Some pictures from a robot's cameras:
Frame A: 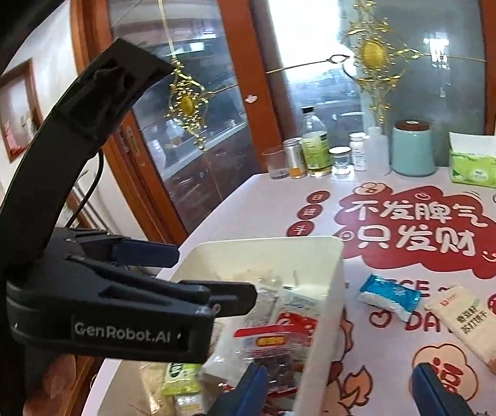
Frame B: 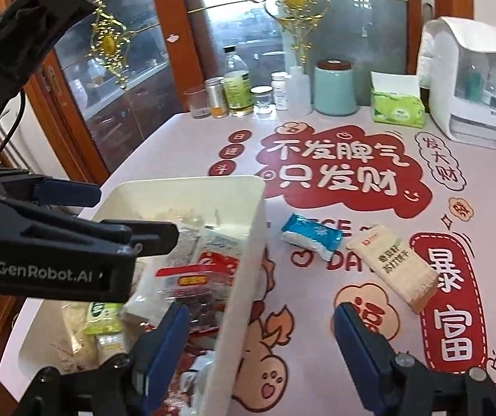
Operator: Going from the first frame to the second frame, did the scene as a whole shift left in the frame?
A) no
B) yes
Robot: B) yes
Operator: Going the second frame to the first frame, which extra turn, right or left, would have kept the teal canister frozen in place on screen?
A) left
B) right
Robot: B) right
